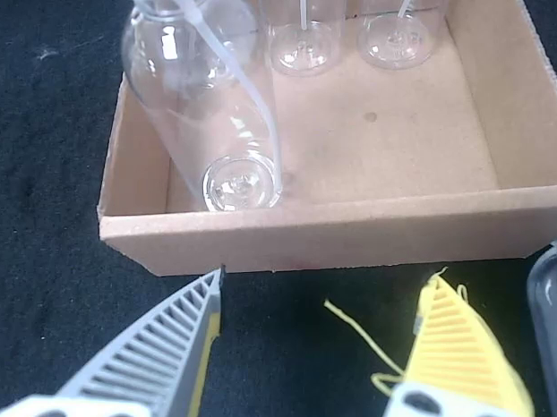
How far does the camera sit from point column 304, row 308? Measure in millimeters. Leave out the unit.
168
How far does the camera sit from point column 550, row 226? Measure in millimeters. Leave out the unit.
138
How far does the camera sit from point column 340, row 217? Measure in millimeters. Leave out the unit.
128
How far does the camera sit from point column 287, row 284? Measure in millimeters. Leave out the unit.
173
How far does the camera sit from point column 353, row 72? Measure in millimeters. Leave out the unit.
214
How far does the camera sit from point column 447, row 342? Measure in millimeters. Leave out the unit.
96
